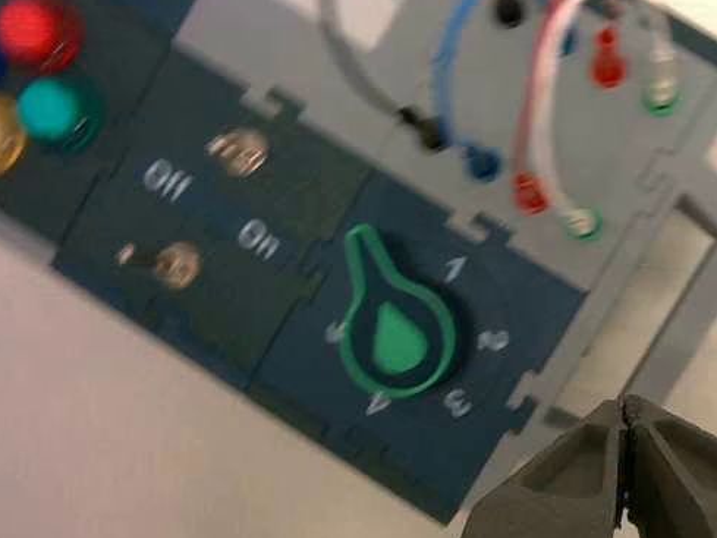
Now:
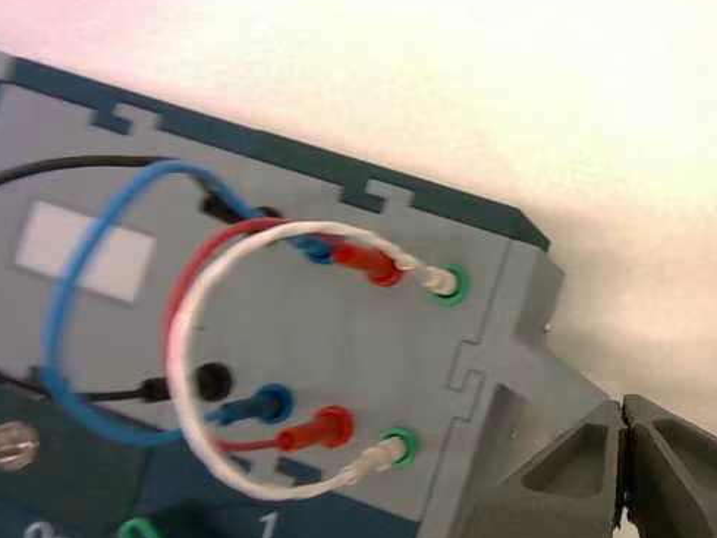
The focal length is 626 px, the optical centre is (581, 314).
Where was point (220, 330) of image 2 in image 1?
[448, 92]
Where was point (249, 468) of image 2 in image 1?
[453, 213]
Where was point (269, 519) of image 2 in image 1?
[456, 263]
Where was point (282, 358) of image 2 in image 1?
[498, 128]
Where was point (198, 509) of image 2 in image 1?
[397, 239]
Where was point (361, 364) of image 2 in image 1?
[568, 149]
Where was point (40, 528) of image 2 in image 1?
[255, 226]
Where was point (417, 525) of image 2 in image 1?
[585, 294]
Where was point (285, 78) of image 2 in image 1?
out of view
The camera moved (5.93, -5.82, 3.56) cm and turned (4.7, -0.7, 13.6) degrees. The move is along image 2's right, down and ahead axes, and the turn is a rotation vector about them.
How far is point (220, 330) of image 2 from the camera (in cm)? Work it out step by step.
Same point in image 1: (448, 92)
Lens distortion: small
Corrected for the turn = (448, 92) rotated by (-4.7, 0.7, -13.6) degrees = (418, 184)
Parallax in x = 418 - 220 = 198 px
Pixels from centre = 418 - 581 = -163 px
Depth = (focal length × move right - pixels from centre × move ahead) / parallax = (626 × 5.93 - (-163) × 3.56) / 198 = (3712.18 - (-580.28)) / 198 = 4292.46 / 198 = 21.7 cm
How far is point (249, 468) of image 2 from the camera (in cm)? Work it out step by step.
Same point in image 1: (453, 213)
Lens distortion: small
Corrected for the turn = (453, 213) rotated by (-4.7, 0.7, -13.6) degrees = (448, 296)
Parallax in x = 448 - 249 = 199 px
Pixels from centre = 448 - 581 = -133 px
Depth = (focal length × move right - pixels from centre × move ahead) / parallax = (626 × 5.93 - (-133) × 3.56) / 199 = (3712.18 - (-473.48)) / 199 = 4185.66 / 199 = 21.0 cm
